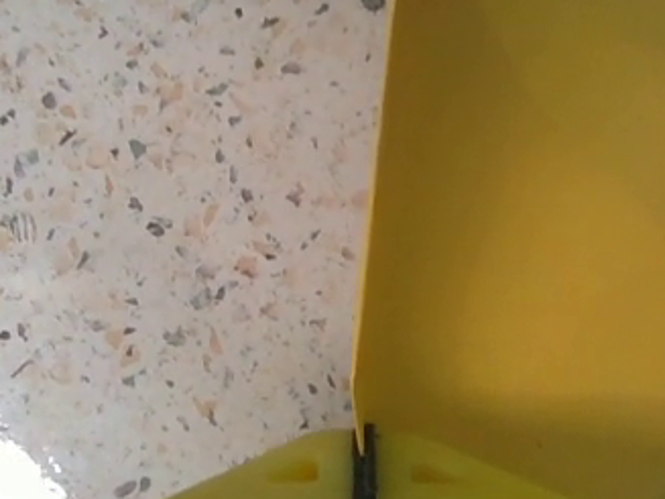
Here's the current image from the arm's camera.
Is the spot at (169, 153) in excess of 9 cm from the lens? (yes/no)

Yes

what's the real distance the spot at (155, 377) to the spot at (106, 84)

4.5 cm

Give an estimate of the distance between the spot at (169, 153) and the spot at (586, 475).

7.3 cm

